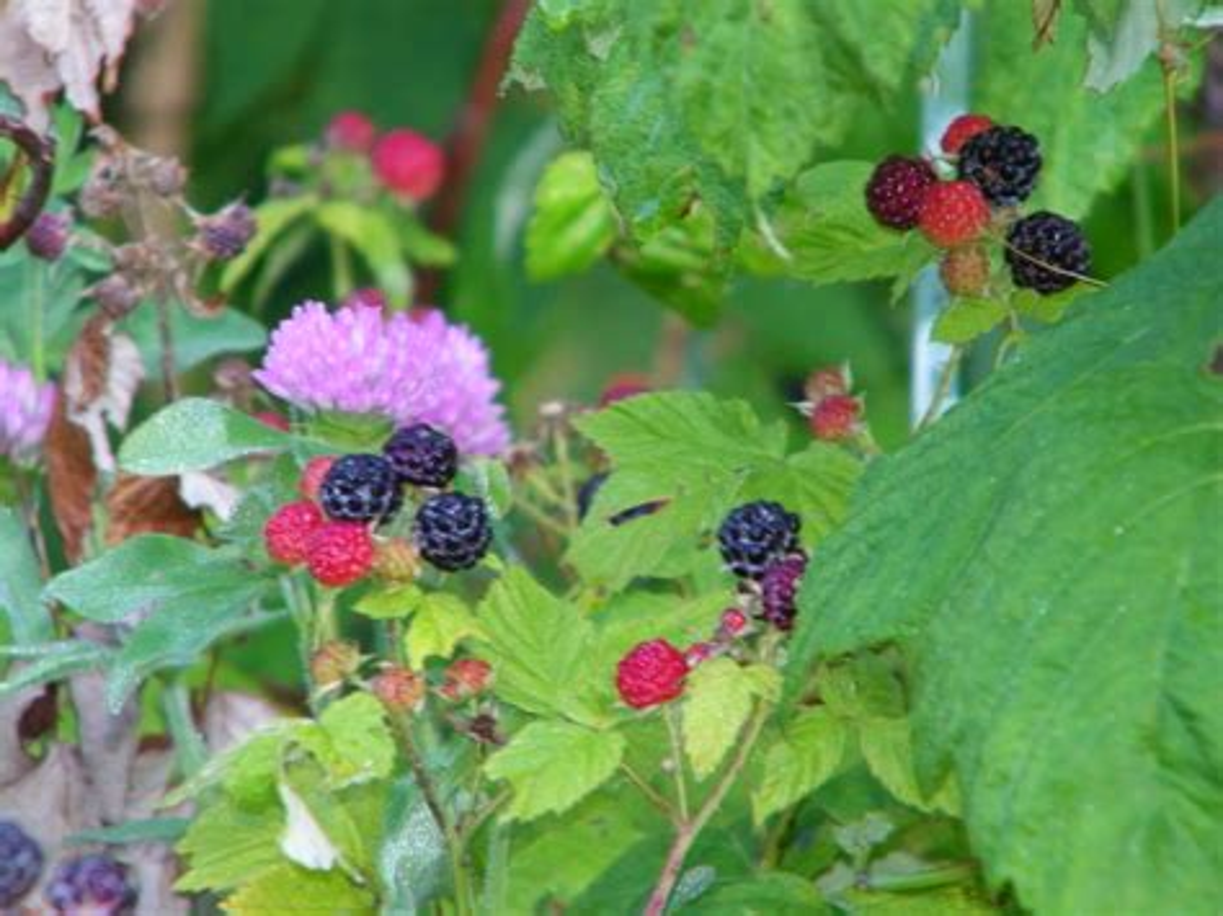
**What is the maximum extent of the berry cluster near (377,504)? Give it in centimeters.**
Approx. 3.2 cm

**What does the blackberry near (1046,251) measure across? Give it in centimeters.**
Approx. 1.2 cm

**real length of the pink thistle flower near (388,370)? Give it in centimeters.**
Approx. 3.7 cm

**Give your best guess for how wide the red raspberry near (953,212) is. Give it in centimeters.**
Approx. 1.0 cm

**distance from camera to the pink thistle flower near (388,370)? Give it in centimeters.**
Approx. 65.7 cm

